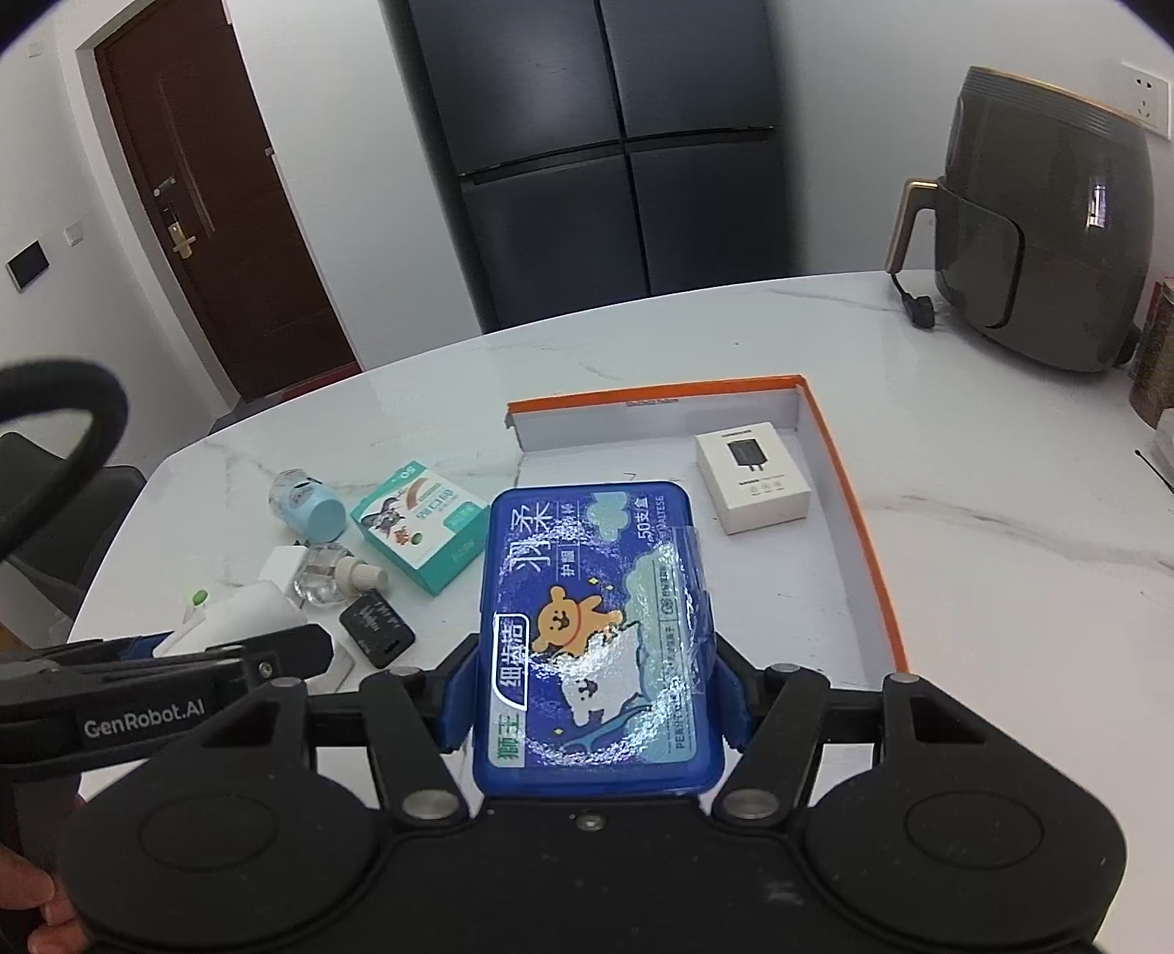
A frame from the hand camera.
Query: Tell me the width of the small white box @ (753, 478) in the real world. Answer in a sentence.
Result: Side to side, the width of the small white box @ (753, 478) is about 6.2 centimetres.
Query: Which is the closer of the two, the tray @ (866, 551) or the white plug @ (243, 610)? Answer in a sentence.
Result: Measured from the camera, the closer of the tray @ (866, 551) and the white plug @ (243, 610) is the white plug.
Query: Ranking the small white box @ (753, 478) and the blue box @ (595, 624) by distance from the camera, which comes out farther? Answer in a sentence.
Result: For the small white box @ (753, 478) versus the blue box @ (595, 624), the deeper object is the small white box.
